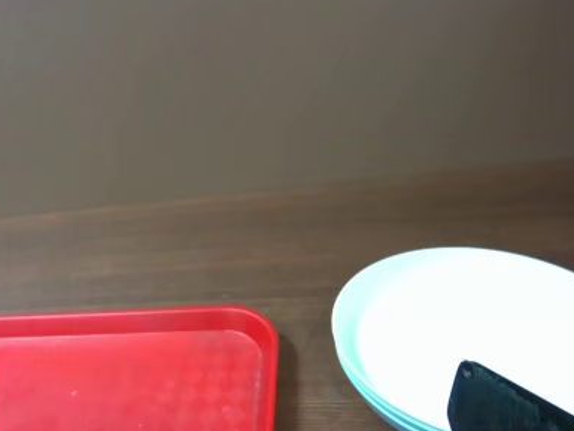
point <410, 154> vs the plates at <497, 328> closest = plates at <497, 328>
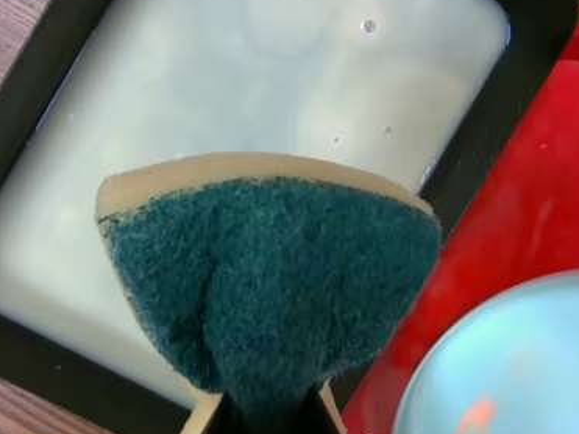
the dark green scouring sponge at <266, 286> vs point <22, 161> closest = dark green scouring sponge at <266, 286>
